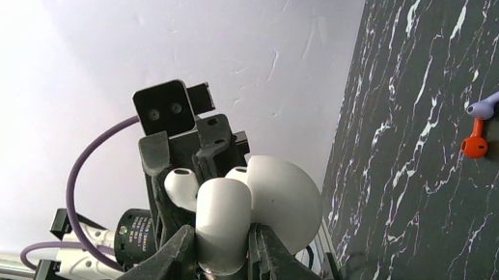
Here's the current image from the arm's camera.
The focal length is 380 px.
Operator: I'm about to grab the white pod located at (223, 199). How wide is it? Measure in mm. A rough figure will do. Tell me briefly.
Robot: About 18mm, judging by the image.
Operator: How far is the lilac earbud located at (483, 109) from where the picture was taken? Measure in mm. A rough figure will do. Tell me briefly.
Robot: I'd estimate 259mm.
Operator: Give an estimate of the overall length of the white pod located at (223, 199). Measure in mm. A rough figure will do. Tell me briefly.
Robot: Around 34mm long.
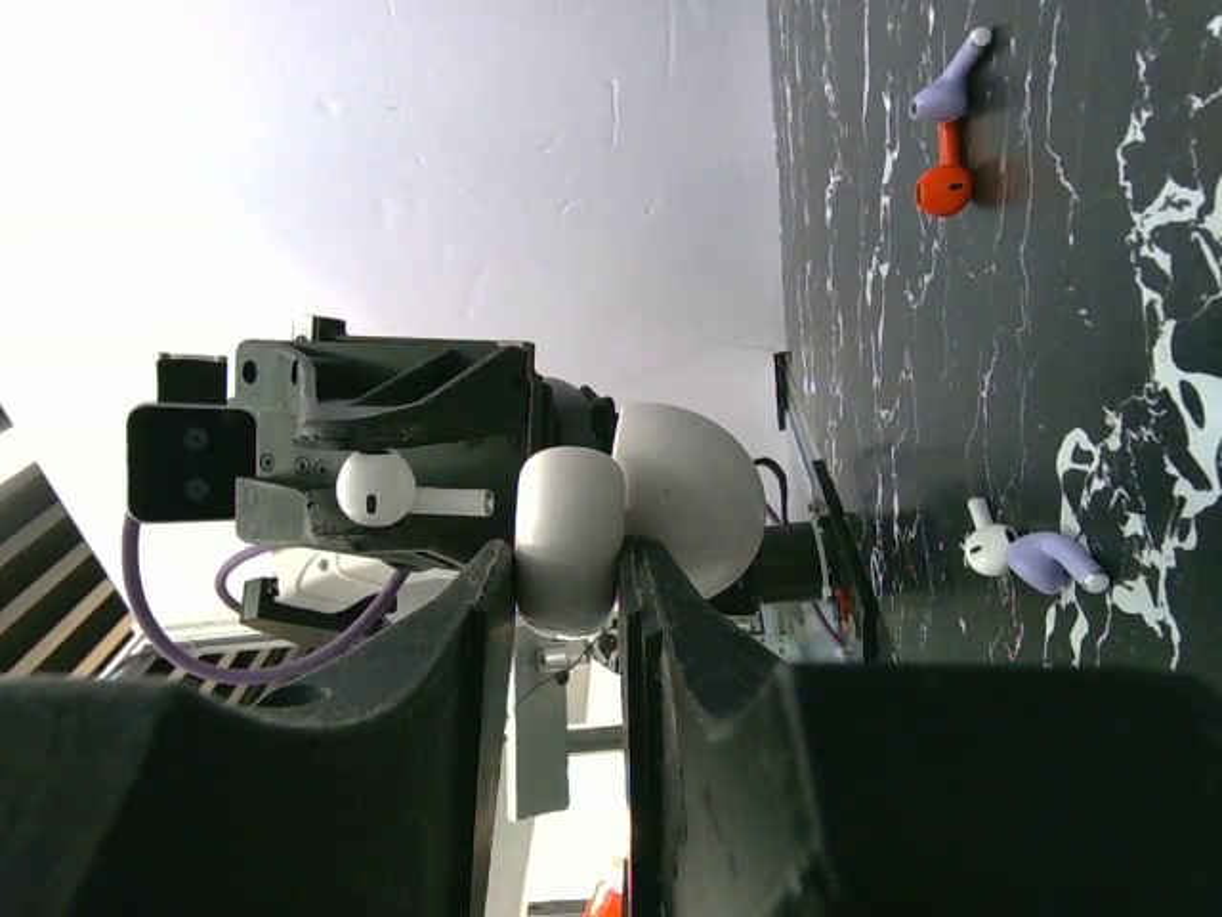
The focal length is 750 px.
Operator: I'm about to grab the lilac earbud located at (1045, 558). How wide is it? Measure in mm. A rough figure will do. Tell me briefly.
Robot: About 23mm, judging by the image.
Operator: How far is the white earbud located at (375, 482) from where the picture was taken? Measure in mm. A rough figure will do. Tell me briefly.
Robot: I'd estimate 152mm.
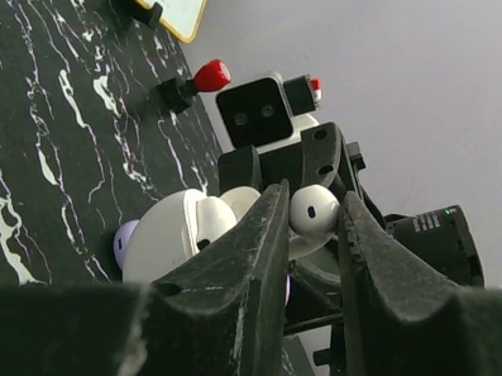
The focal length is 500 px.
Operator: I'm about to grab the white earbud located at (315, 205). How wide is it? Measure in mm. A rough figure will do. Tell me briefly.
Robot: About 11mm, judging by the image.
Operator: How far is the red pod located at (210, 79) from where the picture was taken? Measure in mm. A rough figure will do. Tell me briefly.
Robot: I'd estimate 565mm.
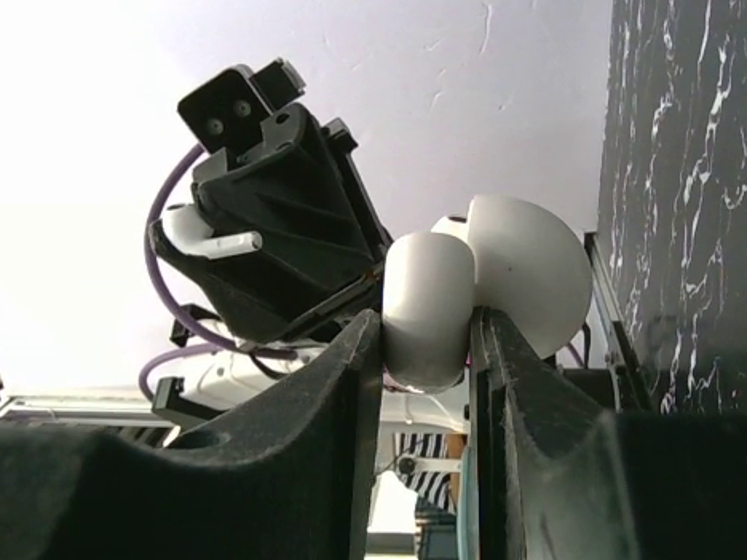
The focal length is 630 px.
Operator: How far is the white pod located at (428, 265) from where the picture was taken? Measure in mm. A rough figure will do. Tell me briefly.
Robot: I'd estimate 130mm.
